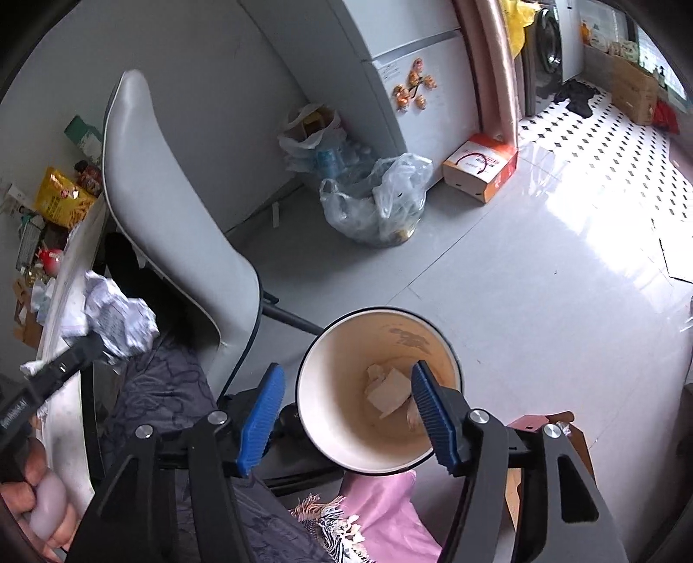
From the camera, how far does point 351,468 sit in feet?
1.01

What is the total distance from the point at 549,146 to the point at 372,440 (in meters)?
1.36

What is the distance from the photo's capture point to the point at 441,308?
758 millimetres

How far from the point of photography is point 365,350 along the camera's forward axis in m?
0.50

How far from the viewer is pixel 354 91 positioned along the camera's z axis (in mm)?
650

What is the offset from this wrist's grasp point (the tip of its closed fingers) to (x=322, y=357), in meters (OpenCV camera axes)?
(-0.040, 0.062, 0.297)

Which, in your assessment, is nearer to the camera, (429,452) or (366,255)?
(429,452)

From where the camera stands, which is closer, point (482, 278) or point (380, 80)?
point (380, 80)

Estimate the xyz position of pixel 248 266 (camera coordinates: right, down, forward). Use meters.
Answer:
(-0.218, -0.068, 0.565)

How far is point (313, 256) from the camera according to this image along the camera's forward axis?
102.8 centimetres

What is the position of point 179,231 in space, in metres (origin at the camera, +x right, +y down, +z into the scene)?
(-0.242, -0.096, 0.323)

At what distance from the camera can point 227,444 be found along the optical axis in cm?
6.6

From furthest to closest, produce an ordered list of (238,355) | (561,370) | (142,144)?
(561,370), (238,355), (142,144)

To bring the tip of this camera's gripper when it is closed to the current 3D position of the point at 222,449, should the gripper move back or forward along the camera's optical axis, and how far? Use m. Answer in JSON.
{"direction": "back", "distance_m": 0.065}

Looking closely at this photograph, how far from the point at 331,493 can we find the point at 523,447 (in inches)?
30.69

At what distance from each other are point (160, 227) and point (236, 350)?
0.28 meters

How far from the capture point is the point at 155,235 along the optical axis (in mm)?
277

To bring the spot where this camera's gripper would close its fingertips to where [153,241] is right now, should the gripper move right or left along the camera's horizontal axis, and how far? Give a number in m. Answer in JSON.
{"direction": "left", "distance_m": 0.253}

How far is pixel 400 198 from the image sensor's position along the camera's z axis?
2.478 ft

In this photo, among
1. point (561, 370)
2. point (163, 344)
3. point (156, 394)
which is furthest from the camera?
point (561, 370)

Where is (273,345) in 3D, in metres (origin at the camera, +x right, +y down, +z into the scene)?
(-0.262, 0.173, 0.922)

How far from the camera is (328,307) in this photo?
2.985 feet

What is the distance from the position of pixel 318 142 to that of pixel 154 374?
803 millimetres

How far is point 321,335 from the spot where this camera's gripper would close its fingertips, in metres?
0.28

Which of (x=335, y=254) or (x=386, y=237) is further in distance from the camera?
(x=335, y=254)

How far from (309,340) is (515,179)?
999mm

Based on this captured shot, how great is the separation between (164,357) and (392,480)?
447 millimetres
